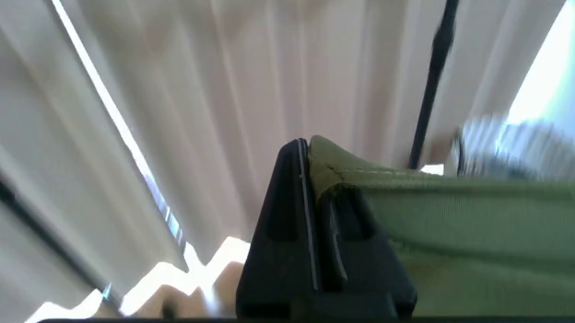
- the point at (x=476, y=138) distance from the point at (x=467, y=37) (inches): 12.0
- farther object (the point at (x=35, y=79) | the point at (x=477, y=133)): point at (x=477, y=133)
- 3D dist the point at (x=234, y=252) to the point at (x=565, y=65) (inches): 51.5
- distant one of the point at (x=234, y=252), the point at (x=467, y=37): point at (x=234, y=252)
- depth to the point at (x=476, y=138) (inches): 35.8
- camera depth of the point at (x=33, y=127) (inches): 24.0
